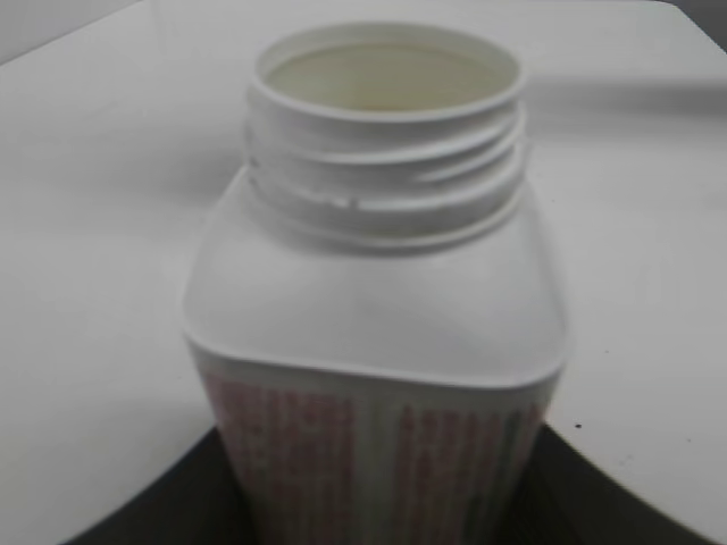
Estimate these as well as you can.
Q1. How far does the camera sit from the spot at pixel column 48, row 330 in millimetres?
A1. 179

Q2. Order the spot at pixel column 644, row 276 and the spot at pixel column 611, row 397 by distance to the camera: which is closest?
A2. spot at pixel column 611, row 397

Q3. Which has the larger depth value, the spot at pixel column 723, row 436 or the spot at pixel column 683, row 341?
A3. spot at pixel column 683, row 341

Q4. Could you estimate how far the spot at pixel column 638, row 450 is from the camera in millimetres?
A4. 138

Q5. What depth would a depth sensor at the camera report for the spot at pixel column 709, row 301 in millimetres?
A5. 180

